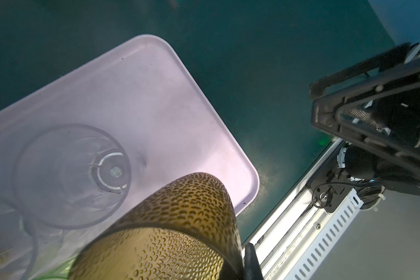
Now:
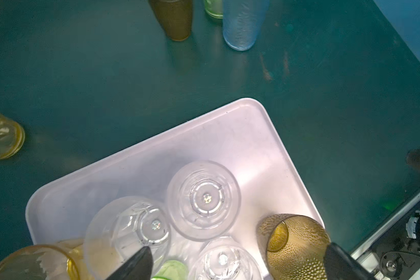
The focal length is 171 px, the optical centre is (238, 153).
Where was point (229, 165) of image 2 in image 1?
[139, 127]
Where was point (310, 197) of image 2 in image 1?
[243, 147]
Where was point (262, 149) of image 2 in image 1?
[180, 101]
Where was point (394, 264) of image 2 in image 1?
[326, 195]
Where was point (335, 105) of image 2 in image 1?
[263, 36]
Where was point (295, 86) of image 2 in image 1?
[213, 15]
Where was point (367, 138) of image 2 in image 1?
[301, 73]
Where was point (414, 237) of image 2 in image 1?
[343, 166]
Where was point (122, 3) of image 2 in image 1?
out of view
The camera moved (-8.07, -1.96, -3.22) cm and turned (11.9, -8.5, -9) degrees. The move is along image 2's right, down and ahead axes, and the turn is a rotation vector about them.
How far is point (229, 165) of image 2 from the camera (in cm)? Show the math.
In image 1: (139, 127)
Lens distortion: small
Without the rotation = (139, 127) rotated by (-11.9, 8.5, 9) degrees = (174, 151)
Parallax in x = 174 - 229 = -55 px
Pixels from centre = 174 - 238 = -64 px
Depth = (focal length * move right - pixels from centre * move ahead) / parallax = (171 * (-8.07) - (-64) * (-3.22)) / (-55) = (-1379.97 - 206.08) / (-55) = -1586.05 / (-55) = 28.8 cm
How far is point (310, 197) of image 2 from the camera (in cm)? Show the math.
In image 1: (243, 147)
Lens distortion: small
Without the rotation = (243, 147) rotated by (-11.9, 8.5, 9) degrees = (267, 186)
Parallax in x = 267 - 310 = -43 px
Pixels from centre = 267 - 238 = 29 px
Depth = (focal length * move right - pixels from centre * move ahead) / parallax = (171 * (-8.07) - 29 * (-3.22)) / (-43) = (-1379.97 - (-93.38)) / (-43) = -1286.59 / (-43) = 29.9 cm
